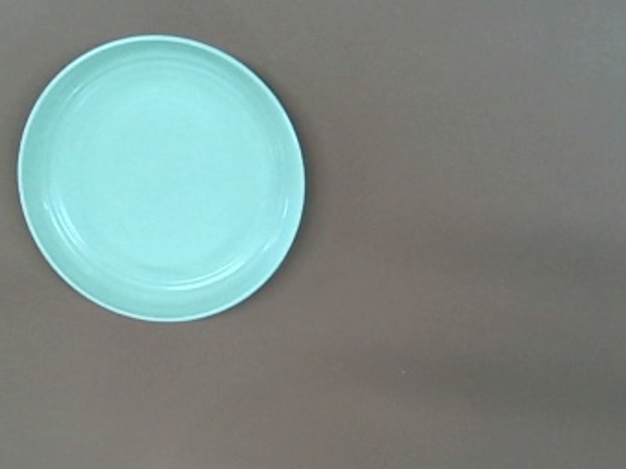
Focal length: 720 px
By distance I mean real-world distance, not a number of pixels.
distance from the point at (x=139, y=434) to the point at (x=541, y=453):
33.1 centimetres
distance from the point at (x=333, y=161) to the point at (x=523, y=366):
22.0 centimetres
distance from the point at (x=229, y=438) to the point at (x=534, y=180):
30.6 centimetres
depth reading for the point at (x=333, y=161):
51.7 centimetres
depth reading for the point at (x=229, y=438):
57.3 centimetres
depth of the point at (x=84, y=248):
51.7 centimetres
